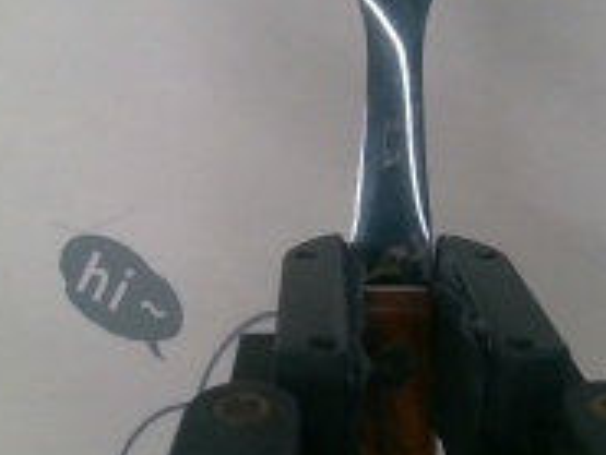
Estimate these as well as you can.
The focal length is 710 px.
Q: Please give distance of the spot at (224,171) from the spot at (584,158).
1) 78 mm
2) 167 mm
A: 1)
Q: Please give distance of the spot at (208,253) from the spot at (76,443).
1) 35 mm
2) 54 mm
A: 2)
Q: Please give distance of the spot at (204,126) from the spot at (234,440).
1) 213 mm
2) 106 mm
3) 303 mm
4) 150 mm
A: 2)
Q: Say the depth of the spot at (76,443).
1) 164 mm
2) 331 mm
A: 1)
